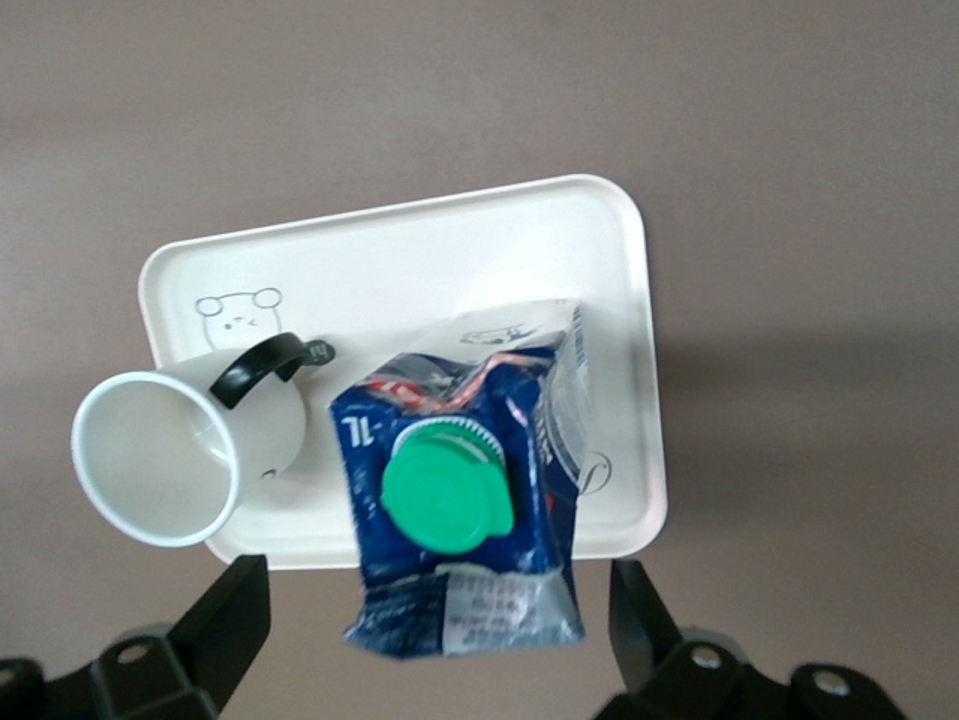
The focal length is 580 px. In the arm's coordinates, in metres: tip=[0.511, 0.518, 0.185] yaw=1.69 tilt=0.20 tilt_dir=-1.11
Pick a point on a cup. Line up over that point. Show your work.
Cup: pixel (174, 443)
Where the gripper would land: (445, 573)
Gap right in the picture ~ -0.206 m
Gap up in the picture ~ -0.021 m, ignoring height (the point only appears above the landing spot because of the viewpoint)
Picture right, in the arm's axes = (cos(yaw), sin(yaw)) = (cos(1.69), sin(1.69)) = (-0.119, 0.993)
Picture up, in the arm's axes = (-sin(yaw), cos(yaw)) = (-0.993, -0.119)
Move = gap right * picture right + gap up * picture up = -0.206 * (-0.119, 0.993) + (-0.021) * (-0.993, -0.119) = (0.045, -0.202) m
New position = tip + move = (0.511, 0.518) + (0.045, -0.202) = (0.556, 0.316) m
Length of the move = sqrt(0.045**2 + (-0.202)**2) = 0.207 m
Lined up to begin with (within 0.02 m)? 0.207 >= 0.02, so no
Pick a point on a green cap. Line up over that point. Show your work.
Green cap: pixel (444, 495)
Where the gripper would land: (445, 573)
Gap right in the picture ~ 0.005 m
Gap up in the picture ~ 0.030 m
Picture right, in the arm's axes = (cos(yaw), sin(yaw)) = (cos(1.69), sin(1.69)) = (-0.119, 0.993)
Picture up, in the arm's axes = (-sin(yaw), cos(yaw)) = (-0.993, -0.119)
Move = gap right * picture right + gap up * picture up = 0.005 * (-0.119, 0.993) + 0.030 * (-0.993, -0.119) = (-0.030, 0.001) m
New position = tip + move = (0.511, 0.518) + (-0.030, 0.001) = (0.481, 0.519) m
Length of the move = sqrt((-0.030)**2 + 0.001**2) = 0.030 m
Lined up to begin with (within 0.02 m)? 0.030 >= 0.02, so no
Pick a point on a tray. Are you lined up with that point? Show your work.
Tray: pixel (364, 281)
Where the gripper would land: (445, 573)
Gap right in the picture ~ -0.093 m
Gap up in the picture ~ 0.074 m
Picture right, in the arm's axes = (cos(yaw), sin(yaw)) = (cos(1.69), sin(1.69)) = (-0.119, 0.993)
Picture up, in the arm's axes = (-sin(yaw), cos(yaw)) = (-0.993, -0.119)
Move = gap right * picture right + gap up * picture up = -0.093 * (-0.119, 0.993) + 0.074 * (-0.993, -0.119) = (-0.062, -0.101) m
New position = tip + move = (0.511, 0.518) + (-0.062, -0.101) = (0.449, 0.417) m
Length of the move = sqrt((-0.062)**2 + (-0.101)**2) = 0.119 m
Lined up (within 0.02 m)? 0.119 >= 0.02, so no
